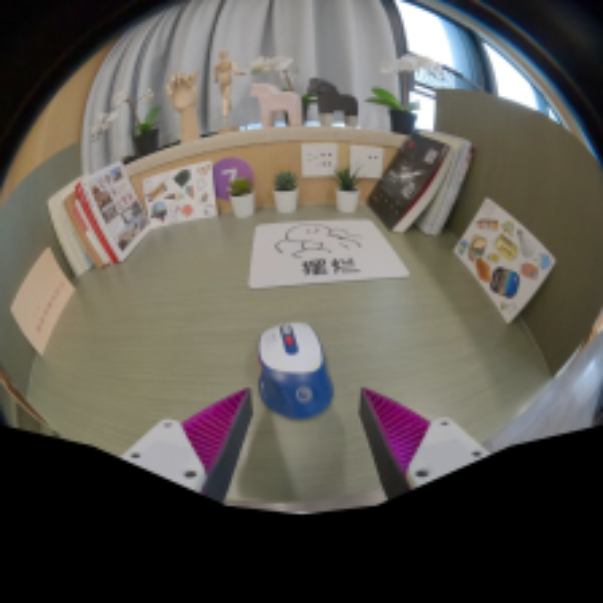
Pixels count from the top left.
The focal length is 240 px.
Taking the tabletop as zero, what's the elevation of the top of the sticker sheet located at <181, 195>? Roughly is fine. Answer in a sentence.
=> Its top is 13 cm up.
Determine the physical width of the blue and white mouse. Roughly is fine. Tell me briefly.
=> Best guess: 6 cm.
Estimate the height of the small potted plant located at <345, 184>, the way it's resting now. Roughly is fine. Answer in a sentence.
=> Its top is 9 cm up.
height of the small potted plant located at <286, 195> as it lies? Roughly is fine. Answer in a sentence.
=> I'd say 9 cm.
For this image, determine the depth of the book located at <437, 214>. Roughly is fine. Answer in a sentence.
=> I'd estimate 43 cm.
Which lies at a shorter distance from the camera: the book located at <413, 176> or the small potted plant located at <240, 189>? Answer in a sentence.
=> The book is nearer the lens.
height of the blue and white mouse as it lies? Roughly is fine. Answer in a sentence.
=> It's 4 cm tall.
